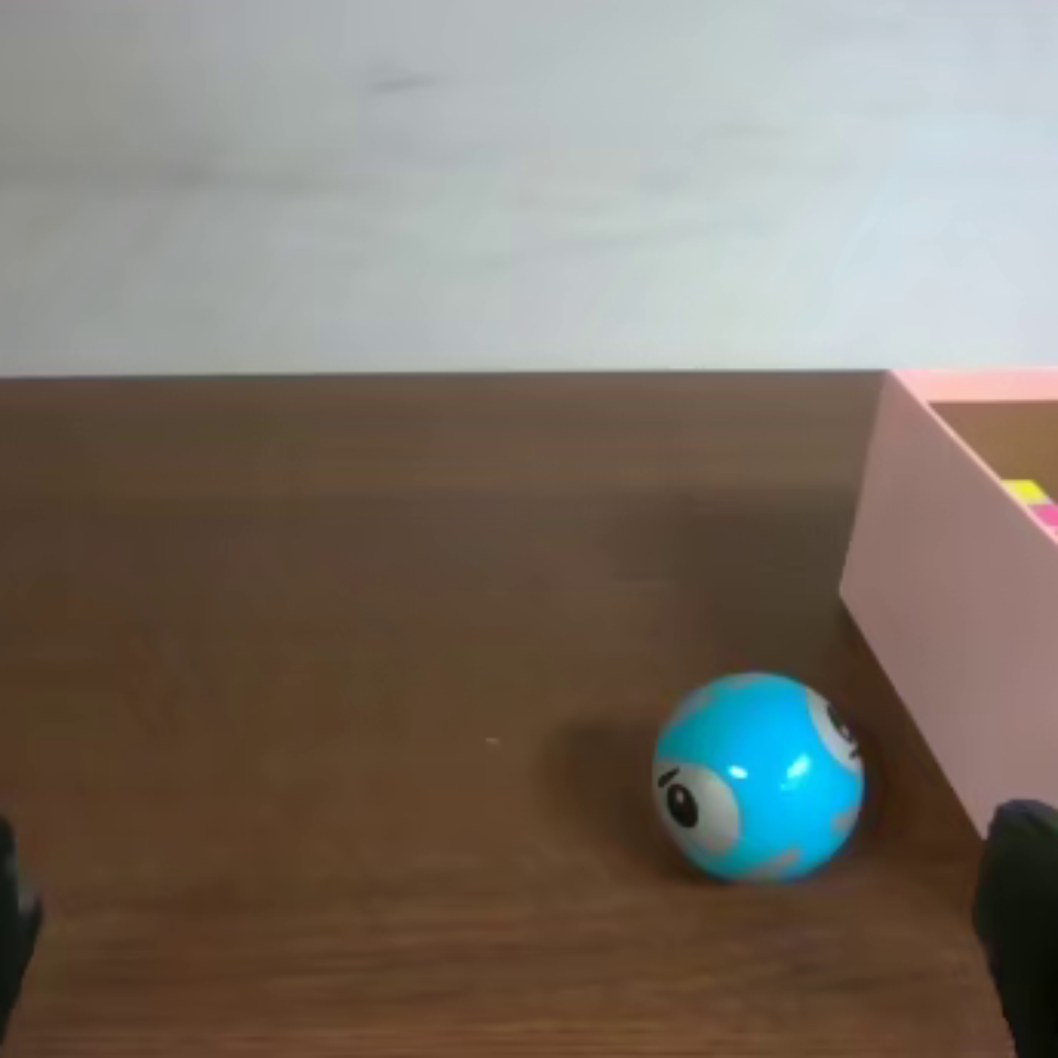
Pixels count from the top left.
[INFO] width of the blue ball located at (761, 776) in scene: 5.6 cm
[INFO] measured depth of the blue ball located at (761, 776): 26.4 cm
